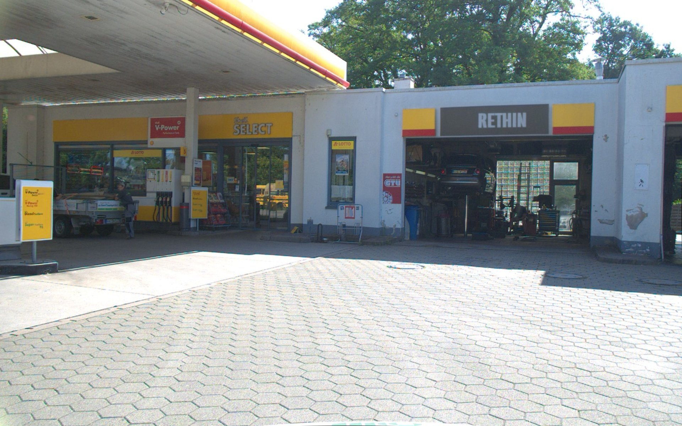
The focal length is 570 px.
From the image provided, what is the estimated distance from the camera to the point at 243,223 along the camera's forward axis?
65.6ft

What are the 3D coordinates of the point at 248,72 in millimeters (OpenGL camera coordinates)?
(-2925, 3919, -17184)

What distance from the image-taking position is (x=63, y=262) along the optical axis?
10482 millimetres

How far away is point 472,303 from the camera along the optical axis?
7.34 metres

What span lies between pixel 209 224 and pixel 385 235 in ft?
22.4

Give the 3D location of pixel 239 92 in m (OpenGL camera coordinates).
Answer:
(-3.70, 3.86, -19.82)

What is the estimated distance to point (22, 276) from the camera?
8626 millimetres

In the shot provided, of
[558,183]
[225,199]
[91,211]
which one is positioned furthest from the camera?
[558,183]

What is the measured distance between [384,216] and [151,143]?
8.41 metres

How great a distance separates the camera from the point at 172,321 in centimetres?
608

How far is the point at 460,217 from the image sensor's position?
84.7ft

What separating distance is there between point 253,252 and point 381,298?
5.78 meters

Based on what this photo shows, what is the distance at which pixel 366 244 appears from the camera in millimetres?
14749

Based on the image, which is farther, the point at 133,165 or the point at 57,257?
the point at 133,165

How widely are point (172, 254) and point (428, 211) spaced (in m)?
9.75

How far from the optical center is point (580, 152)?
24.1 m

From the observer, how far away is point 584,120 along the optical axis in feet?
52.3

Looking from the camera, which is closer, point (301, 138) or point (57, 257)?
point (57, 257)

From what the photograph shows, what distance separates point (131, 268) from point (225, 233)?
7.93 meters

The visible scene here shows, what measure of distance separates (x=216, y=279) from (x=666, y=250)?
34.7 feet

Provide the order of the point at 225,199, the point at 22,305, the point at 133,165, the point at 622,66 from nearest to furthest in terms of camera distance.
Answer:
the point at 22,305 < the point at 622,66 < the point at 225,199 < the point at 133,165

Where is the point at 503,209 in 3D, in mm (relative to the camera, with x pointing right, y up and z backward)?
(6548, 2, -23858)
